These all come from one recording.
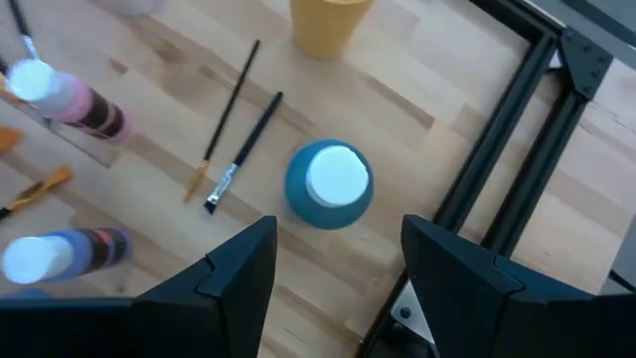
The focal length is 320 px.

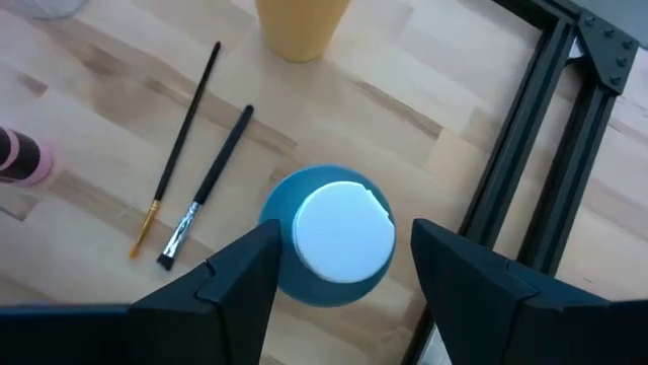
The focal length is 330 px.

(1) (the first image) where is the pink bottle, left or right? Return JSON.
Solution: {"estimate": "left"}
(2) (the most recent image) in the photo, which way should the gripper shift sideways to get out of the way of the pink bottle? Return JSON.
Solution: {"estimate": "right"}
